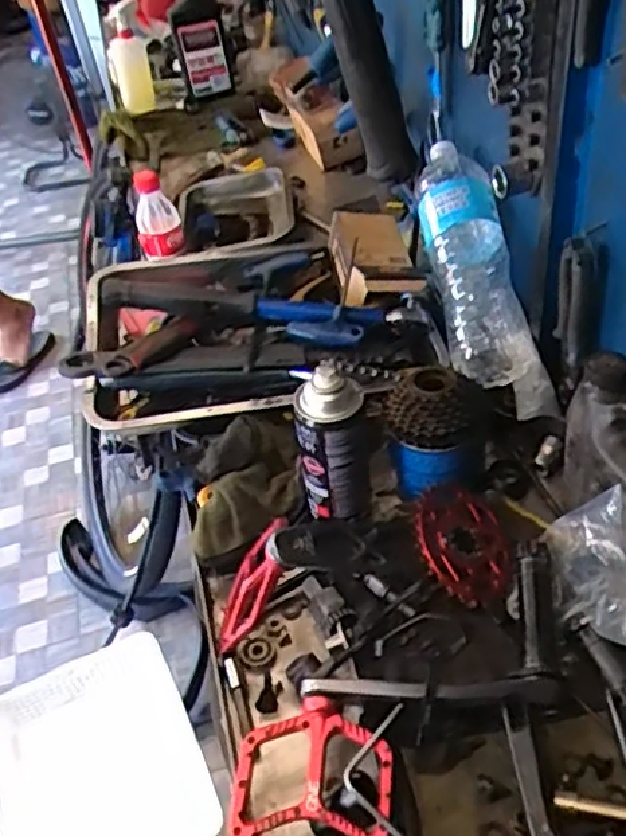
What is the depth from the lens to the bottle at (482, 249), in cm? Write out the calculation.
Edge pixels: (437, 142), (503, 386)
True span across the view ≈ 28.5 cm
Span in the image = √((503 - 437)² + (386 - 142)²) = 253 px
Focal length ≈ 770 px
Distance from the camera = focal length · true span / span in the image = 770 · 28.5 / 253 = 86.7 cm
